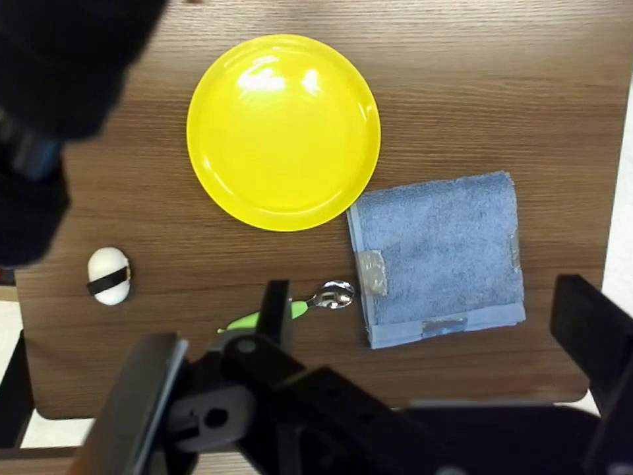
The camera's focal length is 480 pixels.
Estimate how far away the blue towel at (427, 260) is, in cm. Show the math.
Physical span ≈ 17.4 cm
Opposite edges: (358, 272), (518, 245)
Span in the image = sqrt((518 - 358)^2 + (272 - 245)^2) = 162 px
Depth = focal length * physical span / span in the image = 480 * 17.4 / 162 = 51.6 cm
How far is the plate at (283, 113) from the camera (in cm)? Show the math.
Physical span ≈ 19.0 cm
Opposite edges: (283, 34), (283, 231)
Span in the image = 231 - 34 = 197 px
Depth = focal length * physical span / span in the image = 480 * 19.0 / 197 = 46.3 cm
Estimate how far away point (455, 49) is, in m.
0.482
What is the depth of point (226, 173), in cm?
49.0
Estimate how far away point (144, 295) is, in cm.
52.3
